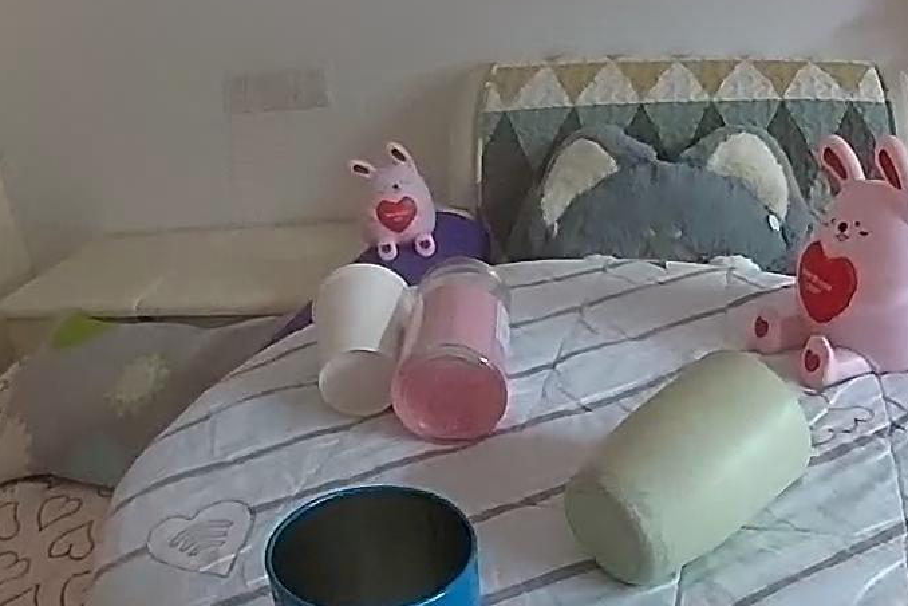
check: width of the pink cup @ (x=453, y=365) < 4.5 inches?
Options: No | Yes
Yes

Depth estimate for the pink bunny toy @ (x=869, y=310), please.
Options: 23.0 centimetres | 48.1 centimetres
48.1 centimetres

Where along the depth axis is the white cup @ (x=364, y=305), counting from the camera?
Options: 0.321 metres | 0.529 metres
0.529 metres

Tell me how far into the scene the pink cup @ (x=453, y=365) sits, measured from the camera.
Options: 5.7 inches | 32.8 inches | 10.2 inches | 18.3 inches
18.3 inches

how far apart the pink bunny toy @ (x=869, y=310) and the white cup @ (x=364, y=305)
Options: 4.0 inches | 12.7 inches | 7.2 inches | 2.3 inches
12.7 inches

